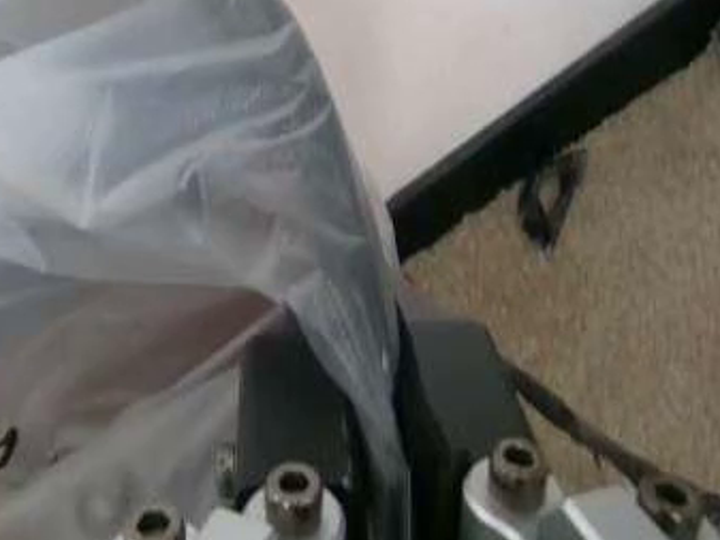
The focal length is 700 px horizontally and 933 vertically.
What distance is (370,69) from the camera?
1.588 ft

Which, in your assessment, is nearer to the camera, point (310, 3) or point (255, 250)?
point (255, 250)

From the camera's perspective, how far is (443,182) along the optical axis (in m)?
0.545

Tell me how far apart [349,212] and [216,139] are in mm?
25

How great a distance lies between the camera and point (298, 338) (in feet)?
0.353

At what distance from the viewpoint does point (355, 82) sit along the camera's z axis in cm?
48.4

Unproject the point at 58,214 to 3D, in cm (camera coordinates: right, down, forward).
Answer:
(-5.6, -0.8, 12.3)

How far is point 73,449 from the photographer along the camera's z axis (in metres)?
0.136

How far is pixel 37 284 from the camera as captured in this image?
0.429ft

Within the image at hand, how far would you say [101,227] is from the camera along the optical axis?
12.0cm

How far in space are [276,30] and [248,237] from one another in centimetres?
2.8

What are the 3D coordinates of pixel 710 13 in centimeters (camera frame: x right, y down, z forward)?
(26.6, -14.7, 57.4)

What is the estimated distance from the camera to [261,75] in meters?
0.118

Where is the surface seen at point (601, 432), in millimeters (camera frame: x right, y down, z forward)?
(147, 76, 446)

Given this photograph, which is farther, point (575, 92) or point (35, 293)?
point (575, 92)

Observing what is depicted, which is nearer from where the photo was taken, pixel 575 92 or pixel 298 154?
pixel 298 154

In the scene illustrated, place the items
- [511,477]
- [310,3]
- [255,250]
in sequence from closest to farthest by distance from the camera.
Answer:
1. [511,477]
2. [255,250]
3. [310,3]

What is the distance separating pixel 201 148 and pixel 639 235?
45.5cm

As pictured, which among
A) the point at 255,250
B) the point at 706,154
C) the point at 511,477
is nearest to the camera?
the point at 511,477

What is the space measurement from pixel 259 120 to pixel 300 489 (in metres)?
0.051

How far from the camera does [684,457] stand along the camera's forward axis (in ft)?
1.387

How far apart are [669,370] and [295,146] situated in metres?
0.401

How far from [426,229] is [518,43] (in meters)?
0.121
